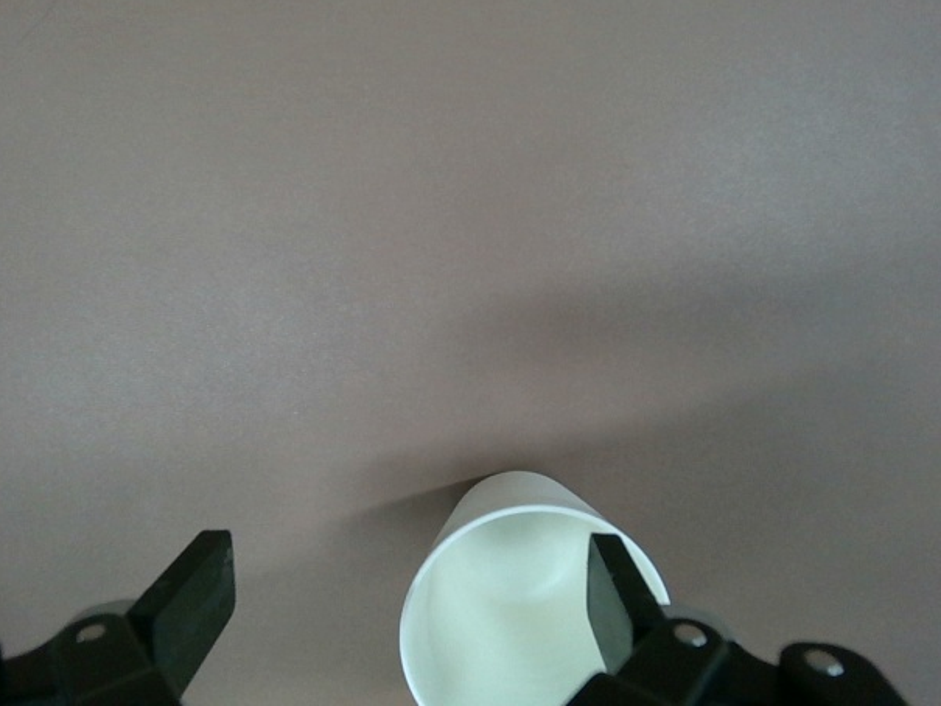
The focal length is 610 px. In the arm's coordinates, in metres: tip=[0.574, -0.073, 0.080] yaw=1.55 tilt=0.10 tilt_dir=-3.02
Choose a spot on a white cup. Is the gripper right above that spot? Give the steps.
White cup: pixel (493, 632)
Where the gripper would land: (427, 491)
Gap right in the picture ≈ 0.025 m
Gap up in the picture ≈ -0.049 m
Picture right, in the arm's axes = (cos(yaw), sin(yaw)) = (cos(1.55), sin(1.55)) = (0.021, 1.000)
Picture up, in the arm's axes = (-sin(yaw), cos(yaw)) = (-1.000, 0.021)
Move = gap right · picture right + gap up · picture up = 0.025 · (0.021, 1.000) + (-0.049) · (-1.000, 0.021) = (0.050, 0.024) m
Goal = tip + move = (0.574, -0.073) + (0.050, 0.024) = (0.624, -0.049) m
Distance to move = √(0.050² + 0.024²) = 0.055 m
Lined up (within 0.02 m)? 0.055 ≥ 0.02, so no
